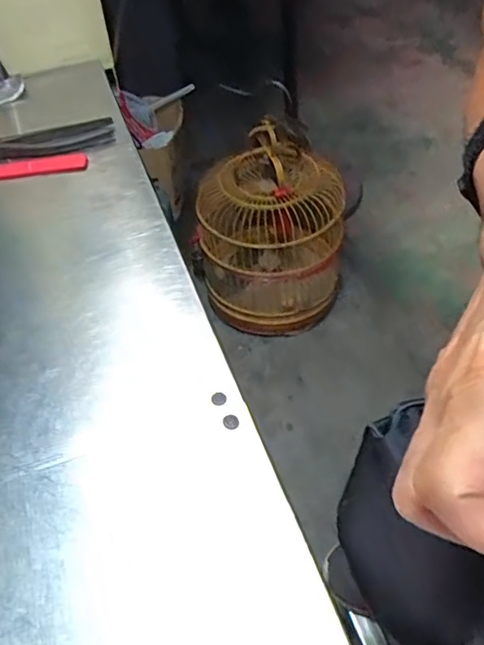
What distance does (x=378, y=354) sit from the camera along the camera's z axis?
131.9cm

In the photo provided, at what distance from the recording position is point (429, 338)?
1.346 meters

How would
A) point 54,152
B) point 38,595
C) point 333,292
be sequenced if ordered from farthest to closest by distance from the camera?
point 333,292 → point 54,152 → point 38,595

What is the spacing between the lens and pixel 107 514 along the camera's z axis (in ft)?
1.013

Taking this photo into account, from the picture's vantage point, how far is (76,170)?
561mm

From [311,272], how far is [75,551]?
39.75 inches

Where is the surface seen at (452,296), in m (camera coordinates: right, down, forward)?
(0.627, -0.079, 1.639)

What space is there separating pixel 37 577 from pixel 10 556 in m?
0.022

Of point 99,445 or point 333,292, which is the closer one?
point 99,445

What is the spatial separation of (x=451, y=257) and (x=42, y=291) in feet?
4.884

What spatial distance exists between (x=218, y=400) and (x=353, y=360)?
99.2cm

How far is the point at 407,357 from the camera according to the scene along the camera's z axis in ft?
4.274

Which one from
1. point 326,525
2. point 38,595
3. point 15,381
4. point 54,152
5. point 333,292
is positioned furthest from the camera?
point 333,292

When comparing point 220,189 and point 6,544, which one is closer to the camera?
point 6,544

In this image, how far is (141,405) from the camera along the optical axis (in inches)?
14.14

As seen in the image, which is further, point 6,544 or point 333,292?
point 333,292

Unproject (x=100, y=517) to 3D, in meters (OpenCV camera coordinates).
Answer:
(-0.082, 0.113, 0.308)

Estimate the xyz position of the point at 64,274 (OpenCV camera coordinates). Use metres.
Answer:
(-0.149, -0.040, 0.449)

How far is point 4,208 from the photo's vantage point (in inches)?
20.85

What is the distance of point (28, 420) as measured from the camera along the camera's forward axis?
0.354m

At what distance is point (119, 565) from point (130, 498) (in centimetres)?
3.8

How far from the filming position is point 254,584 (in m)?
0.293

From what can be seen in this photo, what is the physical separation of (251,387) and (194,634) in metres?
0.972
